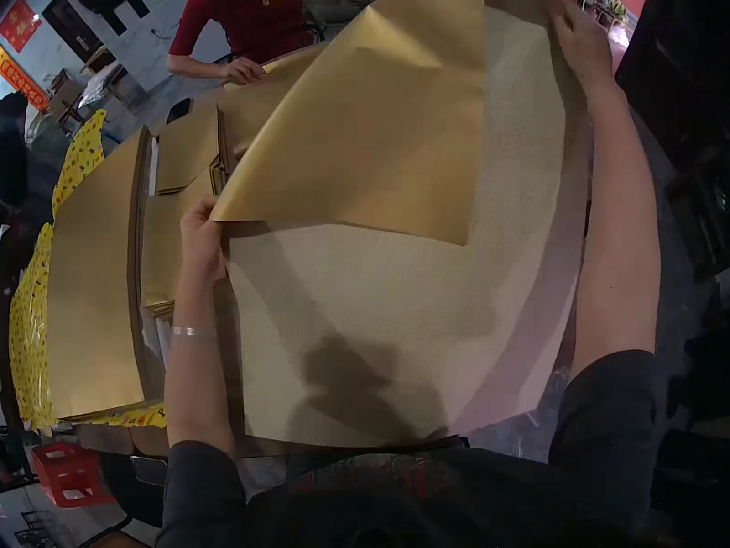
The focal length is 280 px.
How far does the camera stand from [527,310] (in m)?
0.301

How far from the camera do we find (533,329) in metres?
0.314

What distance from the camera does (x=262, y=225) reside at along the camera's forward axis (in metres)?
0.340

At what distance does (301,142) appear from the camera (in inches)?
10.32

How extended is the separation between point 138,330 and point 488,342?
20.79 inches

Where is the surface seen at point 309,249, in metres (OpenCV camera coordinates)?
(-0.069, -0.031, 0.340)

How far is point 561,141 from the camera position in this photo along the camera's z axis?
0.231 meters

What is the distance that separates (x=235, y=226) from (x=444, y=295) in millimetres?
277

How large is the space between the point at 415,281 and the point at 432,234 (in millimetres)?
56

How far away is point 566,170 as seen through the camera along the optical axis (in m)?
0.245

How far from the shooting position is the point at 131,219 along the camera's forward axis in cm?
40.7

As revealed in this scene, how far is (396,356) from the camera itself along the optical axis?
0.334 meters

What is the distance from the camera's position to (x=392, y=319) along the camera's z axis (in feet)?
1.070

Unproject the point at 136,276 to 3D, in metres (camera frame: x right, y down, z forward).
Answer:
(-0.416, 0.005, 0.388)

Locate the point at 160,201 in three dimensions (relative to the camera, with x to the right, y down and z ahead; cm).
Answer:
(-43.5, -15.7, 46.8)
